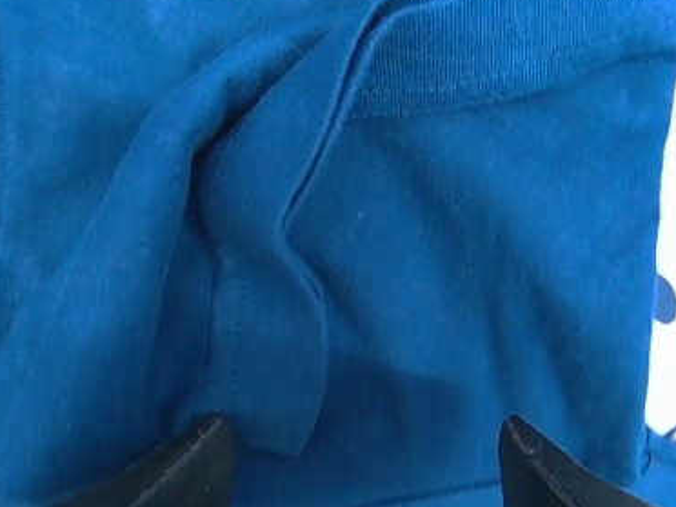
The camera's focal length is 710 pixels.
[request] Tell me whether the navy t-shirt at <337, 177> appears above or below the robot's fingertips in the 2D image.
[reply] above
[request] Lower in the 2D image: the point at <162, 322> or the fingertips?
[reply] the fingertips
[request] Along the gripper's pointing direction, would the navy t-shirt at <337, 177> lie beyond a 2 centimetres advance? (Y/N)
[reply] Y
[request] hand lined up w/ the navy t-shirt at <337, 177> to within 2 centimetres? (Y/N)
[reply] N
